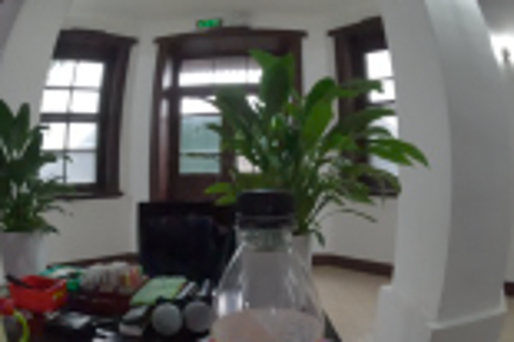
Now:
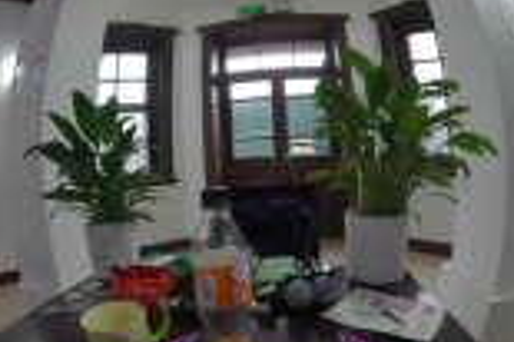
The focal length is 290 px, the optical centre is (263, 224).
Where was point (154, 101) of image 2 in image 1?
[105, 111]
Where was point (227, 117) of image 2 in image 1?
[175, 132]
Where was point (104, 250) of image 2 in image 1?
[12, 259]
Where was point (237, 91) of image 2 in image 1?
[188, 105]
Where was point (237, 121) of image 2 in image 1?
[185, 135]
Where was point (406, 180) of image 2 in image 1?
[314, 195]
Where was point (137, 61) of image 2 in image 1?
[94, 69]
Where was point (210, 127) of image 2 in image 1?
[157, 141]
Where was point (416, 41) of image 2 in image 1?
[373, 59]
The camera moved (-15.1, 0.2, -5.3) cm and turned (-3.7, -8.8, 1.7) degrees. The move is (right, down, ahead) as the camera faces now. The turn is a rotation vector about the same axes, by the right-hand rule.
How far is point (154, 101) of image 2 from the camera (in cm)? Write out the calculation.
Same point in image 1: (105, 111)
Lens distortion: too large to triangulate
Depth ≈ 320.3 cm
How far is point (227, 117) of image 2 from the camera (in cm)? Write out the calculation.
Same point in image 1: (175, 132)
Lens distortion: too large to triangulate
Depth ≈ 351.1 cm
